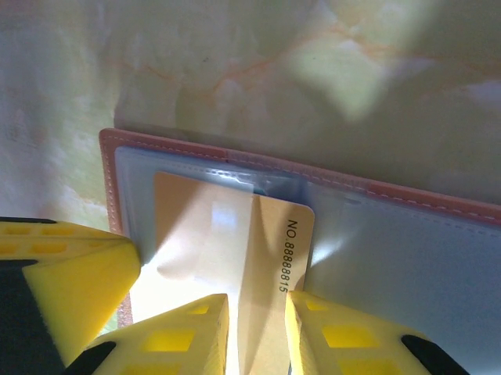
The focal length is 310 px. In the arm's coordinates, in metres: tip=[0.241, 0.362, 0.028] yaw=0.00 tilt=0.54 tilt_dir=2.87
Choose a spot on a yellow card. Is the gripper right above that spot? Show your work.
Yellow card: at (235, 258)
Where the gripper would land: (272, 290)
Error right in the picture ≈ -0.014 m
Error up in the picture ≈ 0.009 m
Picture right, in the arm's axes = (cos(yaw), sin(yaw)) = (cos(0.00), sin(0.00)) = (1.000, 0.000)
Picture up, in the arm's axes = (-sin(yaw), cos(yaw)) = (0.000, 1.000)
Move = error right × picture right + error up × picture up = -0.014 × (1.000, 0.000) + 0.009 × (0.000, 1.000) = (-0.014, 0.009) m
Target = tip + move = (0.241, 0.362) + (-0.014, 0.009) = (0.227, 0.371) m
Length of the move = √((-0.014)² + 0.009²) = 0.017 m
Lined up (within 0.02 m)? 0.017 < 0.02, so yes
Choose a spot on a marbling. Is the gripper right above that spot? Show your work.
Marbling: at (344, 86)
Where the gripper would land: (272, 290)
Error right in the picture ≈ 0.019 m
Error up in the picture ≈ 0.064 m
Picture right, in the arm's axes = (cos(yaw), sin(yaw)) = (cos(0.00), sin(0.00)) = (1.000, 0.000)
Picture up, in the arm's axes = (-sin(yaw), cos(yaw)) = (0.000, 1.000)
Move = error right × picture right + error up × picture up = 0.019 × (1.000, 0.000) + 0.064 × (0.000, 1.000) = (0.019, 0.064) m
Target = tip + move = (0.241, 0.362) + (0.019, 0.064) = (0.260, 0.426) m
Length of the move = √(0.019² + 0.064²) = 0.067 m
Lined up (within 0.02 m)? 0.067 ≥ 0.02, so no
